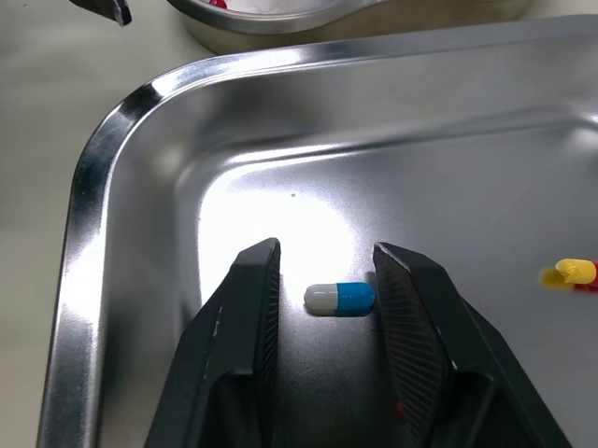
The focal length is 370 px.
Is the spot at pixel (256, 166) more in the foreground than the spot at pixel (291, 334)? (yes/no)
no

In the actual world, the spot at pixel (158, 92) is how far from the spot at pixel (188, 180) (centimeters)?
3 centimetres

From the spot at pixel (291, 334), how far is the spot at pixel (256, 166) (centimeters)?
6 centimetres

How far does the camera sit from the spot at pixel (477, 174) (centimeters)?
13 centimetres

